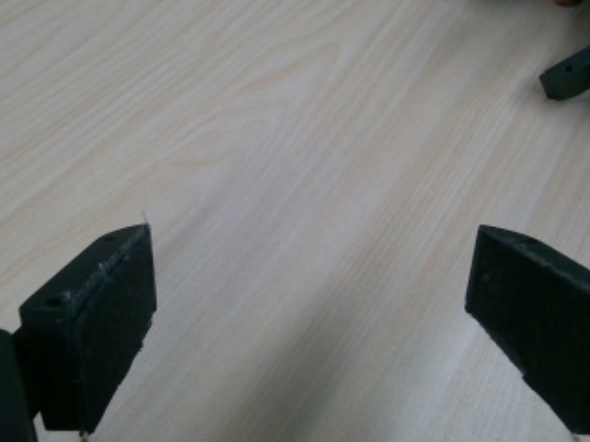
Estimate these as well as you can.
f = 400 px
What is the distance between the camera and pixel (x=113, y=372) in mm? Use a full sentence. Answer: Seen from the camera, pixel (x=113, y=372) lies at a depth of 74 millimetres.
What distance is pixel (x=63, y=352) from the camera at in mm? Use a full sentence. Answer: The depth of pixel (x=63, y=352) is 62 millimetres.
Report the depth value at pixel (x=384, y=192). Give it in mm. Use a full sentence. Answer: The z-distance from the camera to pixel (x=384, y=192) is 186 millimetres.
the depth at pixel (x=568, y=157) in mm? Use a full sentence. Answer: The range from the camera to pixel (x=568, y=157) is 202 millimetres.
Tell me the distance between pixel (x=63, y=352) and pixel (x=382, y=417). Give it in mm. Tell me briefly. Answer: Straight-line distance, pixel (x=63, y=352) to pixel (x=382, y=417): 115 millimetres.
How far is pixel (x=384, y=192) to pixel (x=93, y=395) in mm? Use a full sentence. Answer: From pixel (x=384, y=192) to pixel (x=93, y=395) it is 147 millimetres.
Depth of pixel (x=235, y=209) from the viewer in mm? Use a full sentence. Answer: In camera coordinates, pixel (x=235, y=209) has a depth of 178 millimetres.
